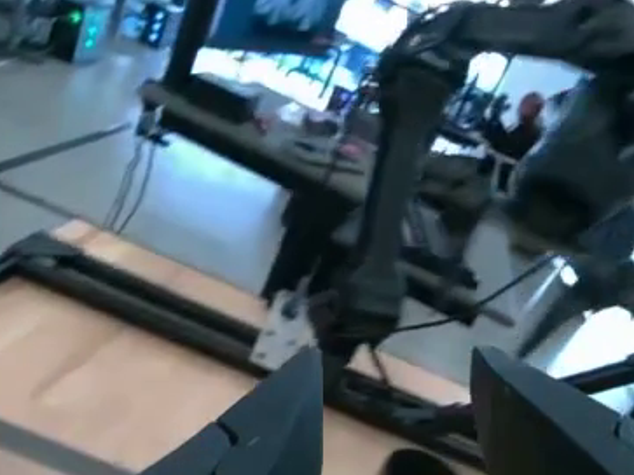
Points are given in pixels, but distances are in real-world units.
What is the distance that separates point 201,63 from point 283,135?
193 mm

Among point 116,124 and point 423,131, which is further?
point 116,124

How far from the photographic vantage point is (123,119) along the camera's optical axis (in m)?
4.076

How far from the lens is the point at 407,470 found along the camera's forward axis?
16.81 inches

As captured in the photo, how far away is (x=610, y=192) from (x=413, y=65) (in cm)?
30.0

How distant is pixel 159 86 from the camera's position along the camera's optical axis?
1062 millimetres

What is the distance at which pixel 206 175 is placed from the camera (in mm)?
3720

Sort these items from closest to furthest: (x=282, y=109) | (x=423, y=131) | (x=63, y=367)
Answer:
(x=63, y=367), (x=423, y=131), (x=282, y=109)

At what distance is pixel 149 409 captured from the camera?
0.540m

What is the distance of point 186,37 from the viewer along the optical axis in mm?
978

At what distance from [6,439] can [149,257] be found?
0.366m

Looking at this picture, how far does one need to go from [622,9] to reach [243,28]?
2.554 feet

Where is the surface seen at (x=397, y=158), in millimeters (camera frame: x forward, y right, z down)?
(605, 86, -84)

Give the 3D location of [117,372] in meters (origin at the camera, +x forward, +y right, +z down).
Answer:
(0.568, -0.199, 0.136)

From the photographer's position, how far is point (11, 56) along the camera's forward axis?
436.2cm

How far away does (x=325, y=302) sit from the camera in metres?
0.629

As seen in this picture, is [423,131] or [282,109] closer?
[423,131]

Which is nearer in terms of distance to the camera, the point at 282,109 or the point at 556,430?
the point at 556,430

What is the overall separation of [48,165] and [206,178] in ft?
3.154

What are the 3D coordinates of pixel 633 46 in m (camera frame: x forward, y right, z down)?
(0.359, 0.203, -0.123)

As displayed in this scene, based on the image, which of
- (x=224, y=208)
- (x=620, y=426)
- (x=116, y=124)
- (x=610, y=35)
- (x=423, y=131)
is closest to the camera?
(x=620, y=426)

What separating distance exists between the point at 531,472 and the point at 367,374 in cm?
65.3

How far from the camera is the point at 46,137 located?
10.750 feet
